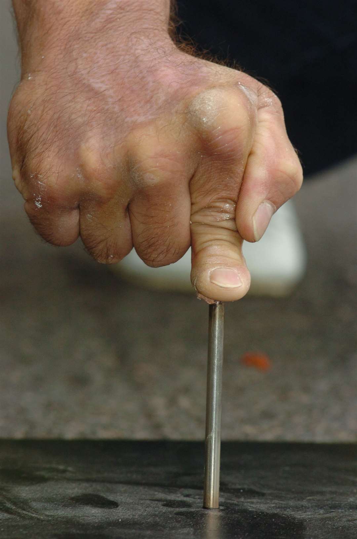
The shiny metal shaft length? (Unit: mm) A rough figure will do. 76 mm
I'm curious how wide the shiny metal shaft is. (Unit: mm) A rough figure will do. 5 mm
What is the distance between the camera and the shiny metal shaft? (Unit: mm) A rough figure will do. 335 mm
